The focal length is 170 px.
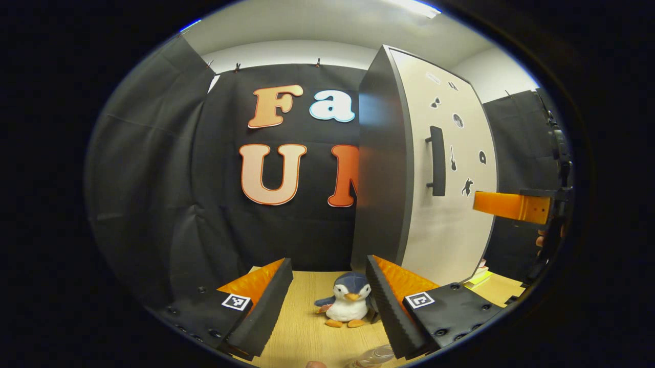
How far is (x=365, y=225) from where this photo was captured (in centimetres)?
47.9

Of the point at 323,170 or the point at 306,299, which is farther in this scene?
the point at 323,170

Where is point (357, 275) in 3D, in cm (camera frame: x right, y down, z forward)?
(8.1, 25.5, 35.2)

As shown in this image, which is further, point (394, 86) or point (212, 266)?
point (212, 266)

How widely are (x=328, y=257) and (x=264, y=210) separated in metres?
0.382

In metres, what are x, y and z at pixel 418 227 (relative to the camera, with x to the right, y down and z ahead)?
(0.174, 0.088, 0.263)

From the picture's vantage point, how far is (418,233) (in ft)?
0.864

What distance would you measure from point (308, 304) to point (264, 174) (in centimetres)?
62.9

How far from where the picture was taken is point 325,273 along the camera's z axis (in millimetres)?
675

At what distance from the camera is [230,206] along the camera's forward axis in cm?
69.0

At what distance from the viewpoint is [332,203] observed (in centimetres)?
69.2

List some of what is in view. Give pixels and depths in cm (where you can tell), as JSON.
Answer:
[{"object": "table", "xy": [302, 332]}, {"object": "small penguin plush", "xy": [348, 304], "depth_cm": 32.4}, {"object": "clear plastic bottle", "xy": [371, 356]}, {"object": "cabinet", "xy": [389, 168], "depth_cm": 34.4}, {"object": "handle", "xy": [436, 161], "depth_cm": 25.3}]

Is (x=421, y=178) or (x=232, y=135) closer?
(x=421, y=178)

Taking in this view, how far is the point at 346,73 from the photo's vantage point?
2.465 ft

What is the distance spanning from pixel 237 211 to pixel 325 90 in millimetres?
838

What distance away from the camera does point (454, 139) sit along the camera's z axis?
0.266m

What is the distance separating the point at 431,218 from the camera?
0.864 ft

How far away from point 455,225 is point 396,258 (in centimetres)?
16.0
